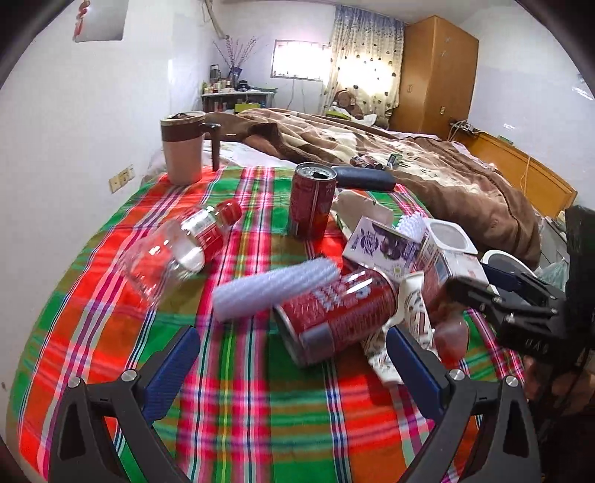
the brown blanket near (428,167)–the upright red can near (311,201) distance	1069 millimeters
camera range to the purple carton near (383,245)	216 millimeters
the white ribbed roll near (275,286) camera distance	181 millimeters
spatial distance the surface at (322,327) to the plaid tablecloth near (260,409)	73 millimeters
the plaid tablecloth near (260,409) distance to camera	133 millimeters
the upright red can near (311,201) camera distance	245 millimeters
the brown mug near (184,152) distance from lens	340 millimeters
